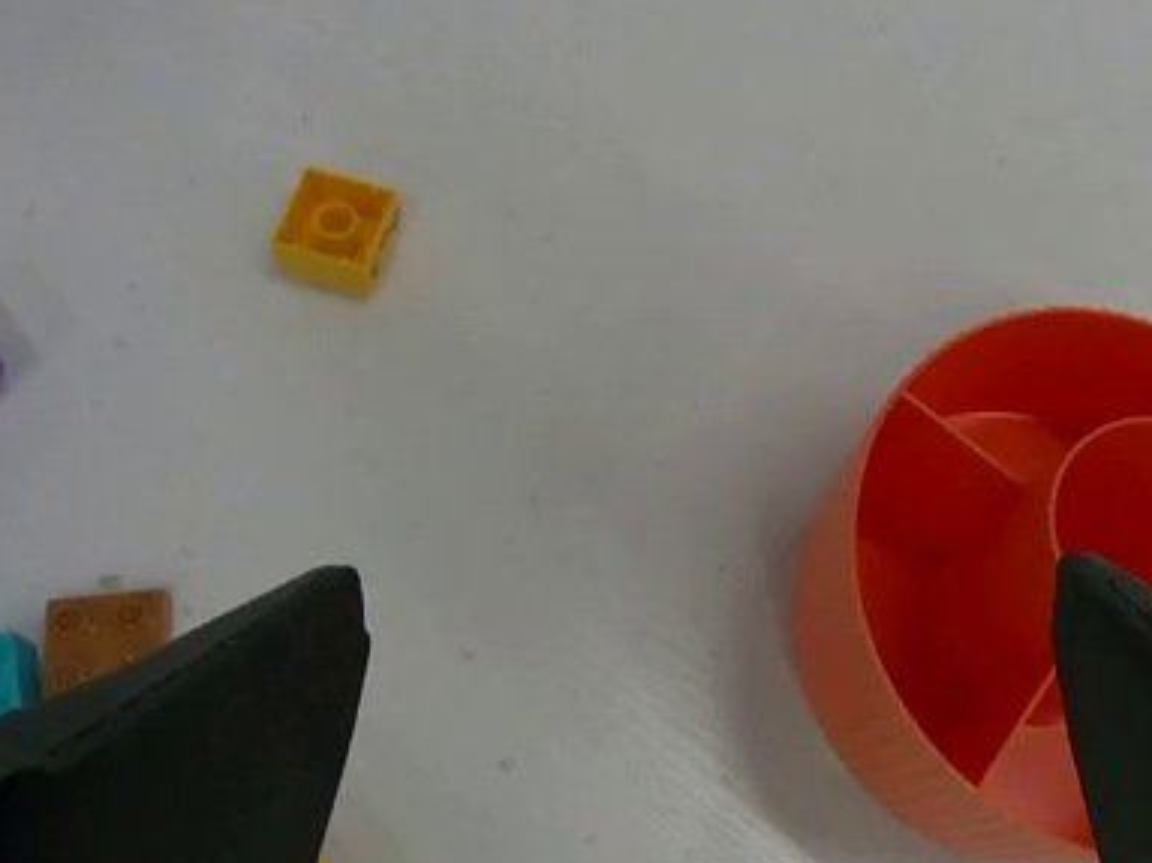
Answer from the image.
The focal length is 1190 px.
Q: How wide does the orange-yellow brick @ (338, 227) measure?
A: Probably around 1.4 inches.
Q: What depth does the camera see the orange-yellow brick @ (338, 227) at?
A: It's 15.4 inches away.
